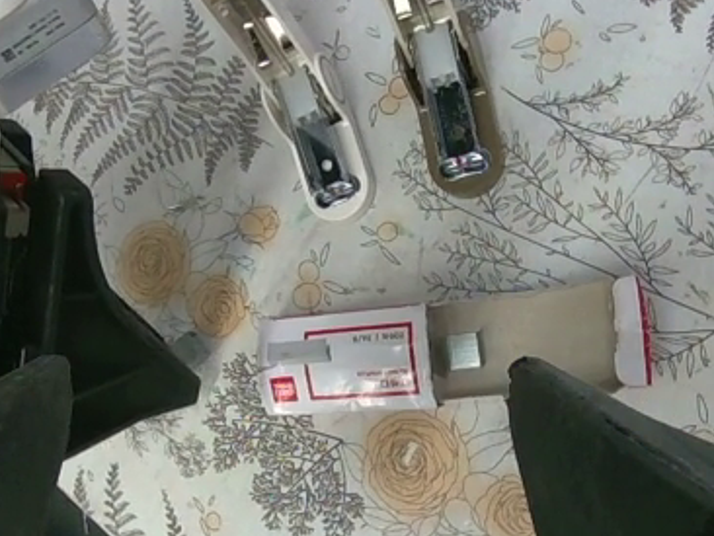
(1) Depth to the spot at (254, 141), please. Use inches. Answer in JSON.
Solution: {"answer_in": 13.0}
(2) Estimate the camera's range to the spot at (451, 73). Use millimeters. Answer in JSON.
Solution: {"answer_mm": 281}
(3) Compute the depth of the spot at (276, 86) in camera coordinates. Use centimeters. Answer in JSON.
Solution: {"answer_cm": 30.5}
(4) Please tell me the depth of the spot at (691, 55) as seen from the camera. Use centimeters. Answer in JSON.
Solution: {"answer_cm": 27.1}
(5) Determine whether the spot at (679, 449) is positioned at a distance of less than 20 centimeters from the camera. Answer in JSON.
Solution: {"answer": true}
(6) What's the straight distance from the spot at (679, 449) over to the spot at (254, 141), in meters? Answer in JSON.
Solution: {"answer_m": 0.259}
